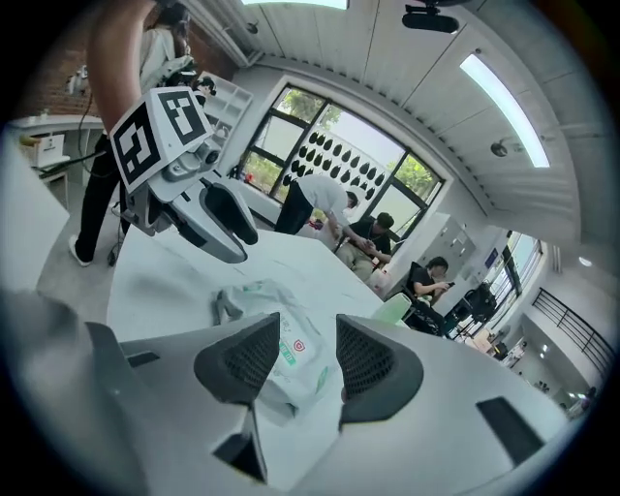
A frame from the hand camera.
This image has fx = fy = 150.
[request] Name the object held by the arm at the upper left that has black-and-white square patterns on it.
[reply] It is a hand-held gripper with square printed markers on it.
[request] I'm wondering how far the surface at [356, 115] is from the pack at [308, 366]. (in metres)
[reply] 3.21 meters
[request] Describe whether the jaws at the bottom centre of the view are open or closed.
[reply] Open
[request] Checking: how far is the surface at [387, 240] from my camera right now? (in metres)
[reply] 1.74 meters
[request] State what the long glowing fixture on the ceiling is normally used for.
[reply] Lighting the room
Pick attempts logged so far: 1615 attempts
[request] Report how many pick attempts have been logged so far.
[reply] 1615 attempts
[request] Say which is more distant from the camera: the pack at [308, 366] or the surface at [383, 118].
[reply] the surface at [383, 118]
